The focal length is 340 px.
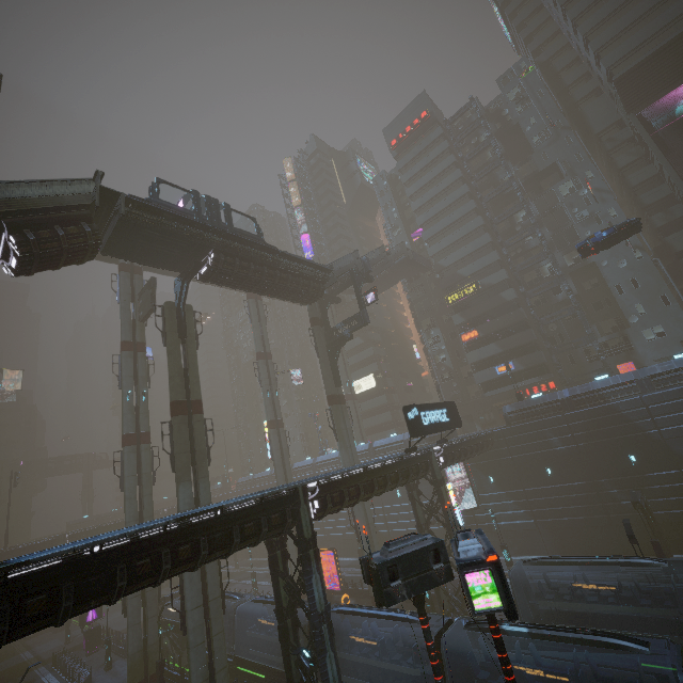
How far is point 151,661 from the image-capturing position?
25.8 meters

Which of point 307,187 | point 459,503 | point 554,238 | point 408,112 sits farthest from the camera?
point 307,187

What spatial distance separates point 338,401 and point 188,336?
54.1 ft

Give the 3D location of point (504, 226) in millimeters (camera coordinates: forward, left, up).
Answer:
(49906, -23783, 16765)

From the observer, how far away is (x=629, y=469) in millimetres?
28922

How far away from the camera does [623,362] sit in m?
39.3

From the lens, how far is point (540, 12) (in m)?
51.0

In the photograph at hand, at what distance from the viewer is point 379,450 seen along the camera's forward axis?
4656 cm

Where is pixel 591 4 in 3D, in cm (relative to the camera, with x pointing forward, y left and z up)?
(4097, -3002, 4039)

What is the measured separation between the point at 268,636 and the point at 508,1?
283 feet

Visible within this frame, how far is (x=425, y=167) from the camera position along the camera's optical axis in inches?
2226

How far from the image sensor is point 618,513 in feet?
95.5

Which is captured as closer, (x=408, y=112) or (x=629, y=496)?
(x=629, y=496)

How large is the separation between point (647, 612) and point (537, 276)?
39.7 m

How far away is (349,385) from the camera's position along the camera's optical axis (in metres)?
55.1

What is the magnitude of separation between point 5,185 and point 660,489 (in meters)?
47.6

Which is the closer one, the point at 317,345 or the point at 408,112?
the point at 317,345

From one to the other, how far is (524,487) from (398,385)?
31688 millimetres

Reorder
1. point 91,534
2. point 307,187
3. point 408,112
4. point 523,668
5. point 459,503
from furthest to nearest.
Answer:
point 307,187 → point 408,112 → point 91,534 → point 459,503 → point 523,668

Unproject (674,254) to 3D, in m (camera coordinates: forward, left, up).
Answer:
(38.69, -37.78, 9.85)

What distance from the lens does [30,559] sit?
8.87 metres

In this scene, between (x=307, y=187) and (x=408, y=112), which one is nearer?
(x=408, y=112)

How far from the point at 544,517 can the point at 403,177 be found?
52.8 meters
